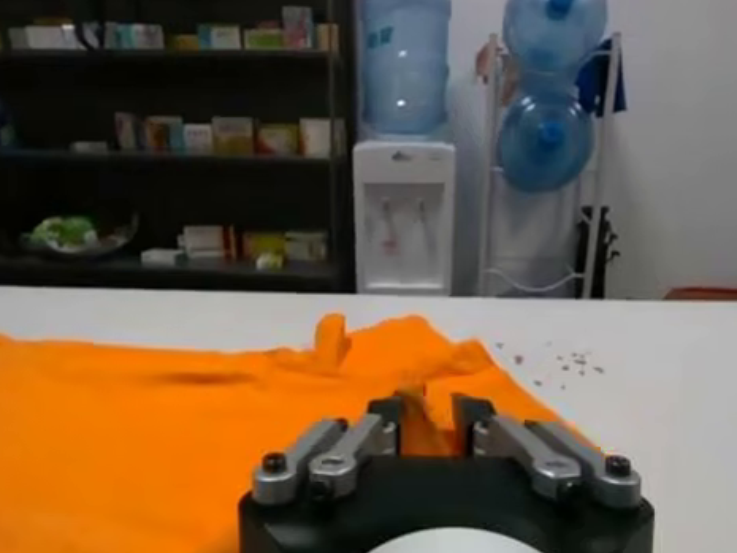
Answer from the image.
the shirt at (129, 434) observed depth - 37.3 centimeters
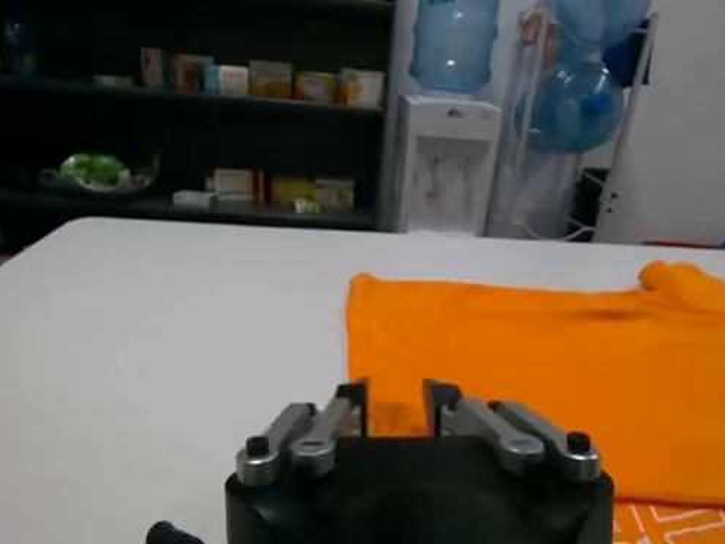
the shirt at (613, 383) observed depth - 36.3 centimeters
